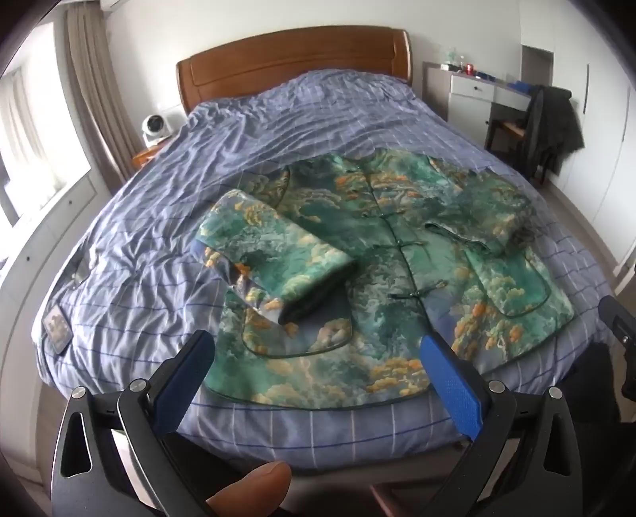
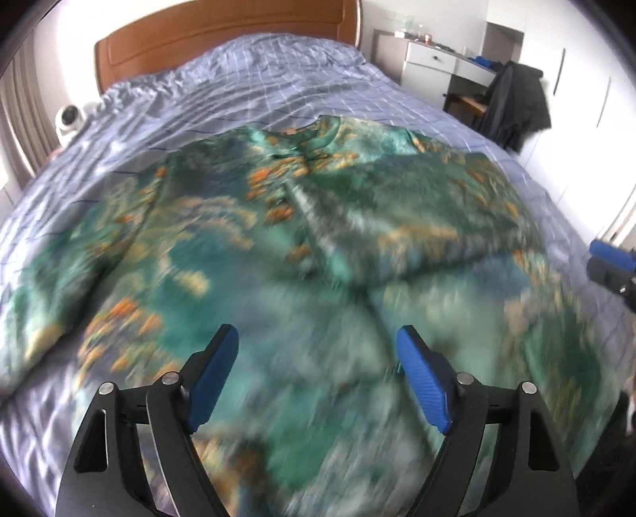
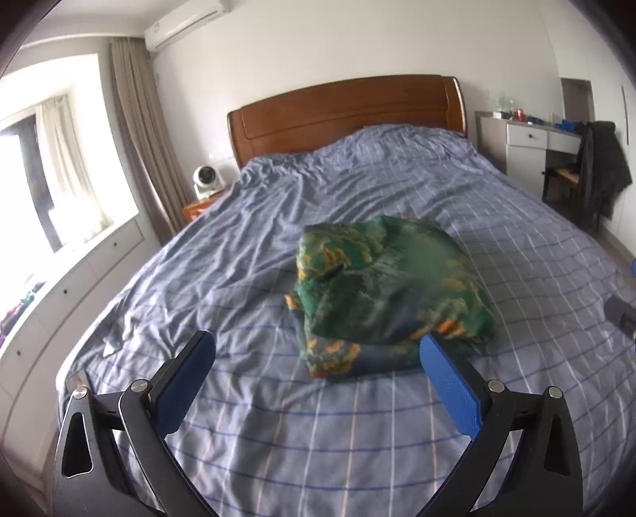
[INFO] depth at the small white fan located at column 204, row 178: 1805 millimeters
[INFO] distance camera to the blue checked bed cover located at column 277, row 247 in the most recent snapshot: 592 millimeters
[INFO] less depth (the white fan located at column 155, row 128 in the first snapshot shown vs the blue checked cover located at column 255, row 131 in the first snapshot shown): the blue checked cover
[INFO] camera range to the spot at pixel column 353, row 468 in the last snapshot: 183 millimeters
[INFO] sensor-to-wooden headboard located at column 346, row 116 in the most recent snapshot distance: 1431 millimeters
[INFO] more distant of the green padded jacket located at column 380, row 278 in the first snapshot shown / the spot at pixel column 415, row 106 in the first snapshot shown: the spot at pixel column 415, row 106 in the first snapshot shown
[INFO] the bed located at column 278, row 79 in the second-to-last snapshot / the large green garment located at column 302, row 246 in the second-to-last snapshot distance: 814 millimeters
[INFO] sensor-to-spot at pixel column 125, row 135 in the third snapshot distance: 1377 millimeters
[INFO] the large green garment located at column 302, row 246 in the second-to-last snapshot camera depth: 207 millimeters
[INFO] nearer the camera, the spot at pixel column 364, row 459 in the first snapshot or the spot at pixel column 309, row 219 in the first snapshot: the spot at pixel column 364, row 459 in the first snapshot
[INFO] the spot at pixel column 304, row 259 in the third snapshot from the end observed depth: 313 millimeters
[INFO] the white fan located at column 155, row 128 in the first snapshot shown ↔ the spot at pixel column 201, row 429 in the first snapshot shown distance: 2168 millimeters
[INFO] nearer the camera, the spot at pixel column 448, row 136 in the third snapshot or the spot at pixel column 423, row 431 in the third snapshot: the spot at pixel column 423, row 431 in the third snapshot
